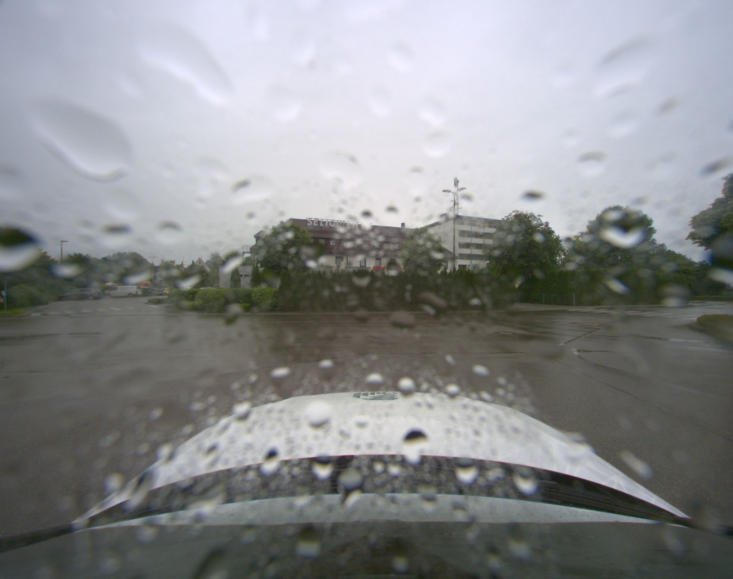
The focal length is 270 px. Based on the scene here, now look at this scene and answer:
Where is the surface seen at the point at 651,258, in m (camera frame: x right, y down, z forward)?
(29.87, -3.07, 29.24)

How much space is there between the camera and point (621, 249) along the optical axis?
104ft

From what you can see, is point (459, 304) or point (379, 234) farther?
point (379, 234)

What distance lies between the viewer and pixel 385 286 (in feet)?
64.9

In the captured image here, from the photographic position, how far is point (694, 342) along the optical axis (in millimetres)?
7732

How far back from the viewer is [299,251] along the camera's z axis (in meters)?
23.9

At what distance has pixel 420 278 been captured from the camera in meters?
19.8

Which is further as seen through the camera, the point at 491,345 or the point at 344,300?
the point at 344,300

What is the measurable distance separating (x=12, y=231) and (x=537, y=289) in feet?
144

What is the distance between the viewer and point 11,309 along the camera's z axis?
72.3 ft

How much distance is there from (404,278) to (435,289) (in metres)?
2.38

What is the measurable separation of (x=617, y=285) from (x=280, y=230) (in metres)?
28.8

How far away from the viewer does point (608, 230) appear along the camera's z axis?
3178 centimetres

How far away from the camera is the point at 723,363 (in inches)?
221

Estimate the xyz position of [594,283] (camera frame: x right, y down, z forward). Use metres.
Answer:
(18.01, -0.33, 22.12)

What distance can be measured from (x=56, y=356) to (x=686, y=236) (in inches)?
809

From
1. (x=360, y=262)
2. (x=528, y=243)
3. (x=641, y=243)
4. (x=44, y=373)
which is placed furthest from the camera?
(x=360, y=262)

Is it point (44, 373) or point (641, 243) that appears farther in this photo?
point (641, 243)

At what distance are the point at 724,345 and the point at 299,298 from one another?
19128 millimetres

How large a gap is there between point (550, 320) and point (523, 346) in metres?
7.30

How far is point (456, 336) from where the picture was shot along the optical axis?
30.0 feet

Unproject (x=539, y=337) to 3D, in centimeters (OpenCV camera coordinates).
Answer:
(542, 159, 887)

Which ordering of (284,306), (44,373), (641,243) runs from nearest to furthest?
(44,373), (284,306), (641,243)
